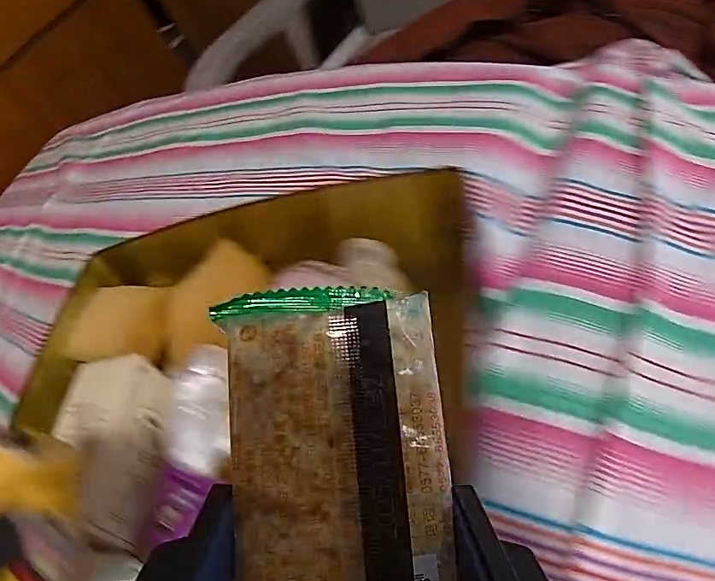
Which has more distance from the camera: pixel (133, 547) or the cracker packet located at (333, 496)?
Comparing how far the cracker packet located at (333, 496) and pixel (133, 547) are from the camera, the farther is pixel (133, 547).
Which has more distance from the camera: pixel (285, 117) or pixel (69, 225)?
Comparing how far pixel (69, 225) and pixel (285, 117) are from the camera, the farther is pixel (69, 225).
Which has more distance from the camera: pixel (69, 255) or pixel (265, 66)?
Comparing how far pixel (265, 66) and pixel (69, 255) are from the camera, the farther is pixel (265, 66).
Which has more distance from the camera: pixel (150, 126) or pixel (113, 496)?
Comparing how far pixel (113, 496) and pixel (150, 126) are from the camera, the farther is pixel (150, 126).
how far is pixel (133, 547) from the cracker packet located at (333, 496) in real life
The estimated distance from pixel (133, 547) to the cracker packet located at (333, 496) is 173 millimetres.
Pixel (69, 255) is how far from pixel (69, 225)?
The vector from pixel (69, 225) to pixel (69, 255) has a length of 70 millimetres.
